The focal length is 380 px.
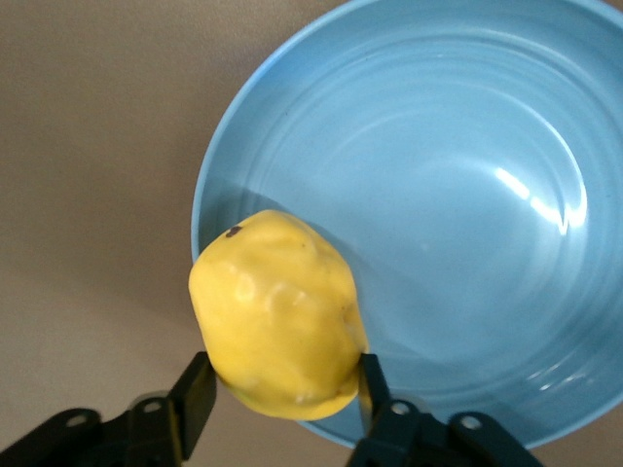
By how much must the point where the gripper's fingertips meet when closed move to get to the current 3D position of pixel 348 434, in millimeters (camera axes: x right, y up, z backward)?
(27, -34, -11)

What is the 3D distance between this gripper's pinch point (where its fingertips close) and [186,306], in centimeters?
6.9

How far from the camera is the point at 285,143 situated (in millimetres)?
161

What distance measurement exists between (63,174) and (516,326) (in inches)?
9.07

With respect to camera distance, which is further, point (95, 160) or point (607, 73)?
point (95, 160)

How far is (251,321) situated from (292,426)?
0.118m

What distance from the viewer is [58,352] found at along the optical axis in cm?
21.4

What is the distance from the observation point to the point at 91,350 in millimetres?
212

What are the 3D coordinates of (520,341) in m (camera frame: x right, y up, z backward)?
(0.097, -0.050, -0.176)

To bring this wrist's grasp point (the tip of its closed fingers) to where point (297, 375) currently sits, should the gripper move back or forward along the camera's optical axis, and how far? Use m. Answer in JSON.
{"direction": "back", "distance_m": 0.034}

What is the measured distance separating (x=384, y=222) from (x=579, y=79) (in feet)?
0.303

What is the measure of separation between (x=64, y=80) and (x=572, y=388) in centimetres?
27.0

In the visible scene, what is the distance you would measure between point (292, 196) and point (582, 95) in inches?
4.81

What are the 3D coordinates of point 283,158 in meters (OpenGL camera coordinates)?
(-0.013, 0.033, -0.163)

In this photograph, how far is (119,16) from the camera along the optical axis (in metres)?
0.162

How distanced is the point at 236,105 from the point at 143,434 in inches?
4.24

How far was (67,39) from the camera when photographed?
16.7 centimetres

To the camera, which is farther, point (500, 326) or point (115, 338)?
point (115, 338)

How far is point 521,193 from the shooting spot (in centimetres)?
16.1

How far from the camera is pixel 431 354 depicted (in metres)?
0.184

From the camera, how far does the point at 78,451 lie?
0.321ft

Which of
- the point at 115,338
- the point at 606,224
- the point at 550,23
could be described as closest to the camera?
the point at 550,23

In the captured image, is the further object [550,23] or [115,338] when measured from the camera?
[115,338]

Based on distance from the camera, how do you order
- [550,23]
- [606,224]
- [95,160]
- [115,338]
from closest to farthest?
[550,23] → [606,224] → [95,160] → [115,338]

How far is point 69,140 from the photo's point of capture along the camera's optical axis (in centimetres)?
17.9

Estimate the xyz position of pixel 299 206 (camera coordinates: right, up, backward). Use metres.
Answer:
(-0.007, 0.013, -0.170)

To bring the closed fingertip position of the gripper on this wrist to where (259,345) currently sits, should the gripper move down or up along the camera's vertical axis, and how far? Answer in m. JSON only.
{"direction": "up", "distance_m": 0.022}
